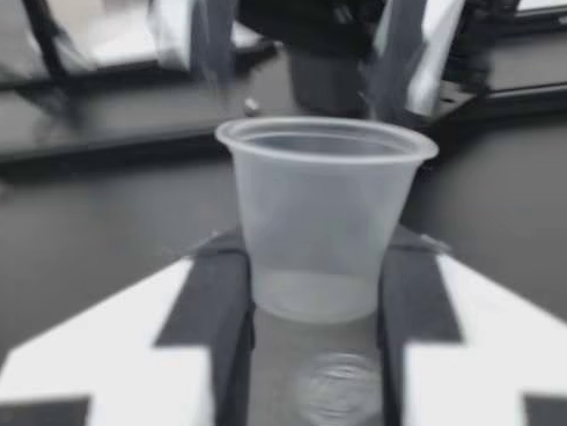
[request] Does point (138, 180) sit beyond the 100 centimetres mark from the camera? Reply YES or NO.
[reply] NO
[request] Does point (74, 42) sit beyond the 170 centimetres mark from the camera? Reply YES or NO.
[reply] NO
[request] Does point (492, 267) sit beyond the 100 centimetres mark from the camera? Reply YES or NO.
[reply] NO
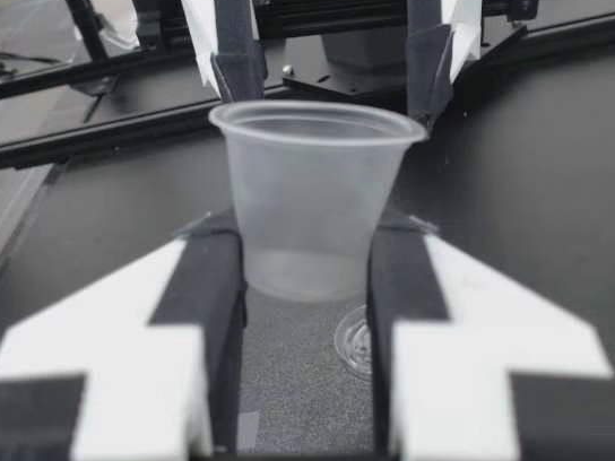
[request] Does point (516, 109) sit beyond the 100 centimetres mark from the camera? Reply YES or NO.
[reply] NO
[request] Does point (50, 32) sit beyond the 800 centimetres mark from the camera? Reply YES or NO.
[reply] NO
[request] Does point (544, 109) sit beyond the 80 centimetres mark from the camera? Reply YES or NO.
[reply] NO
